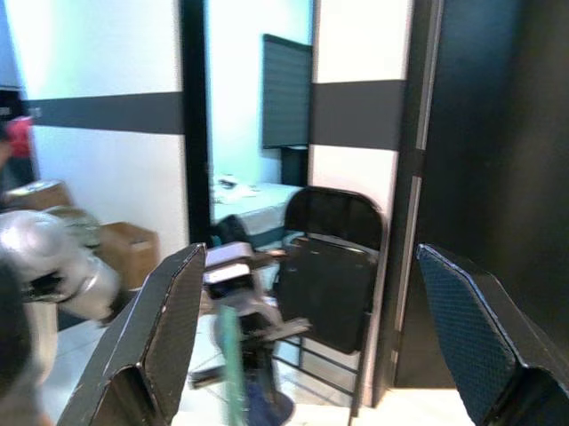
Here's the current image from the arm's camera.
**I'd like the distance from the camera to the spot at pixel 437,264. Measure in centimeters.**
Looks like 9.8 cm.

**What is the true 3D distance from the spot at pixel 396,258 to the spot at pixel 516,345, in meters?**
That's roughly 1.138 m.

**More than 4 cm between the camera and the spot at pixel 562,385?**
Yes

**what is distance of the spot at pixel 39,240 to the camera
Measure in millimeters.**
Somewhere near 354 mm.

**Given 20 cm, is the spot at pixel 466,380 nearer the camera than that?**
Yes

